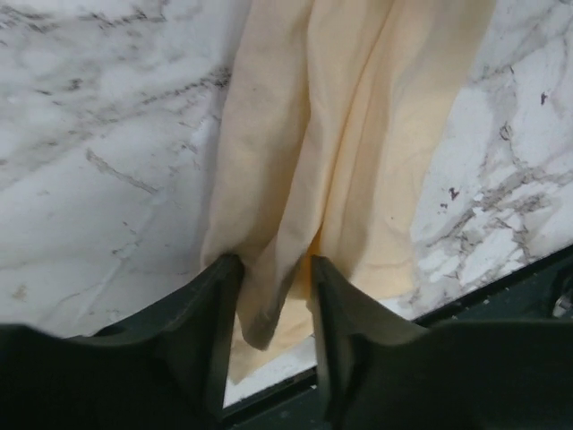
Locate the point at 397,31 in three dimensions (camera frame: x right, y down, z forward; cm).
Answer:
(4.2, -7.2, 13.4)

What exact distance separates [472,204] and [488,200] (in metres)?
0.016

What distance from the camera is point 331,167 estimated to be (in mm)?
143

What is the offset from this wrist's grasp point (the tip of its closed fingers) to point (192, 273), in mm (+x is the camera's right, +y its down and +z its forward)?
(-35, 5, 2)

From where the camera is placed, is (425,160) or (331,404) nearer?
(331,404)

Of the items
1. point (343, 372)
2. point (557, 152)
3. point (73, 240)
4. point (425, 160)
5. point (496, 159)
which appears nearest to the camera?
point (343, 372)

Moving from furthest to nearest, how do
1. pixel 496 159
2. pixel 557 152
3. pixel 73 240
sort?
pixel 557 152 → pixel 496 159 → pixel 73 240

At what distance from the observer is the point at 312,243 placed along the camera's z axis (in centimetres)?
15.3

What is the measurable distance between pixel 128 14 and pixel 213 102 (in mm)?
36

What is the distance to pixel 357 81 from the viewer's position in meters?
0.138

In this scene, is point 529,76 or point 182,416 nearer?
point 182,416

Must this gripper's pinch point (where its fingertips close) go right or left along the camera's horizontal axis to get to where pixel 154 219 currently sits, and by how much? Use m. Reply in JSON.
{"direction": "left", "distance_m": 0.045}

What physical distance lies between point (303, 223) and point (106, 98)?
81 mm

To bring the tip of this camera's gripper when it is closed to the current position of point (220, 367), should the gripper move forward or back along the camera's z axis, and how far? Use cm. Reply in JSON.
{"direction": "back", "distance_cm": 3.9}

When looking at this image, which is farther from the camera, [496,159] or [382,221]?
[496,159]

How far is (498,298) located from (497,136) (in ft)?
0.517

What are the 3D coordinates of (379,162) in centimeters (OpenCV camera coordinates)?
(3.9, -2.5, 15.3)

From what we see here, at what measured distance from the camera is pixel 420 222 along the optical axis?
0.206 metres

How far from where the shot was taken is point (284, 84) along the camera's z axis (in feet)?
0.419

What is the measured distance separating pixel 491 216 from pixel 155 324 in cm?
23.4

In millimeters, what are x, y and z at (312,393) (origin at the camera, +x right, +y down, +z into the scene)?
(16, 116, 233)

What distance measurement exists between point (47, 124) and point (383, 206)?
14.3cm

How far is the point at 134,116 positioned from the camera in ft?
0.381

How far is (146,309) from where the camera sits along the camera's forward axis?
0.289 feet

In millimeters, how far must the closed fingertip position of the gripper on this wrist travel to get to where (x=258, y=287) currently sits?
13

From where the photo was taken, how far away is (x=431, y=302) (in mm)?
249

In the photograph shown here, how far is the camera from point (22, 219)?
0.374 feet
